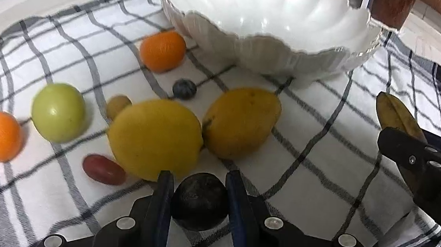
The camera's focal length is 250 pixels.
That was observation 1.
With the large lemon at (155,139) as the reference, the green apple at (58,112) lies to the left in the picture.
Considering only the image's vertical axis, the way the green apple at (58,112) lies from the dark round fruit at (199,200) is up.
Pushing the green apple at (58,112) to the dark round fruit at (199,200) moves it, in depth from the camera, closer
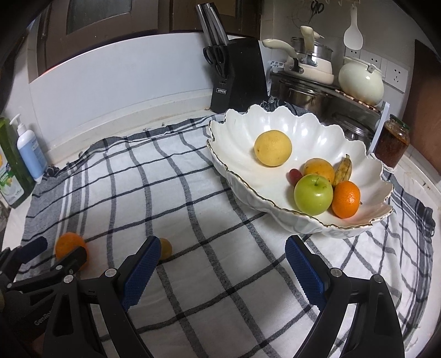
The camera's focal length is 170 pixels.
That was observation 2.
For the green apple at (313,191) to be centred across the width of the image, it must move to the left.
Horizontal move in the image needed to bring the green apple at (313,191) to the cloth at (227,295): left.
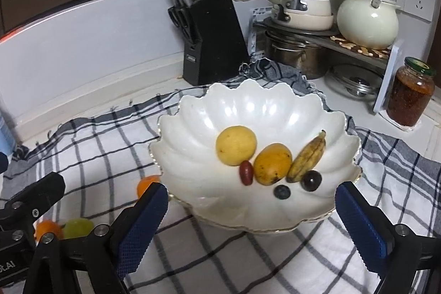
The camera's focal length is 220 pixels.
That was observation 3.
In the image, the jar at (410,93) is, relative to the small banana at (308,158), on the right.
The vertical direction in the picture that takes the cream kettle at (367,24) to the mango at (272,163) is down.
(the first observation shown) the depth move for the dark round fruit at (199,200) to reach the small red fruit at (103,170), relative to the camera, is farther
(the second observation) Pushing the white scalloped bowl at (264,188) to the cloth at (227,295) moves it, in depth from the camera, closer
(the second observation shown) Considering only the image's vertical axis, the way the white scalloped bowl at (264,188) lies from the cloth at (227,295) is up.
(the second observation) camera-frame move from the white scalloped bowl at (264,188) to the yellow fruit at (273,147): 1.5 centimeters to the right, 5.8 centimeters up and 0.2 centimeters forward
